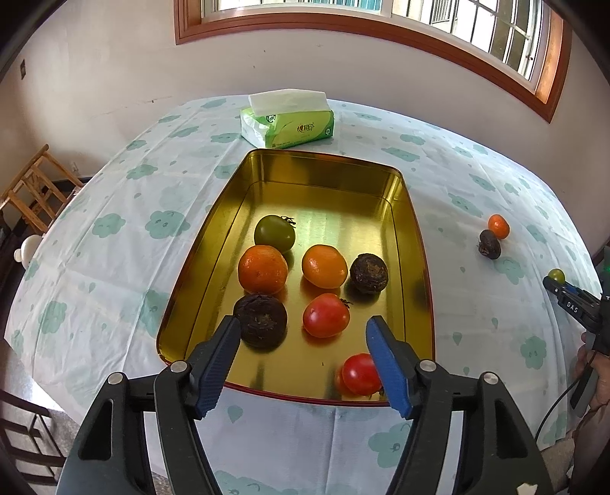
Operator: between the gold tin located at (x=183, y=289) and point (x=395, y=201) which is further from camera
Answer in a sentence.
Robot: Between the gold tin located at (x=183, y=289) and point (x=395, y=201), the more distant from the lens is point (x=395, y=201).
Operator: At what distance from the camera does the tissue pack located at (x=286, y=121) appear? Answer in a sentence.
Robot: Measured from the camera, the tissue pack located at (x=286, y=121) is 30.4cm away.
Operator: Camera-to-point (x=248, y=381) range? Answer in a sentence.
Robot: Along the camera's viewing axis, point (x=248, y=381) is 15.4cm out.
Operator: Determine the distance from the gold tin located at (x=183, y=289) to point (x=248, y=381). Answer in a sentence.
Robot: The straight-line distance between the gold tin located at (x=183, y=289) and point (x=248, y=381) is 8.3cm.
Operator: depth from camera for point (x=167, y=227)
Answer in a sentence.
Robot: Point (x=167, y=227) is at a depth of 23.7cm.
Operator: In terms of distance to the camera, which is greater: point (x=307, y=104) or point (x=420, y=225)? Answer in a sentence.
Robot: When point (x=307, y=104) and point (x=420, y=225) are compared by camera distance, the farther is point (x=307, y=104).
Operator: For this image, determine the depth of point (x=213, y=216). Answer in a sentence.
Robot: The z-distance from the camera to point (x=213, y=216) is 18.7cm.
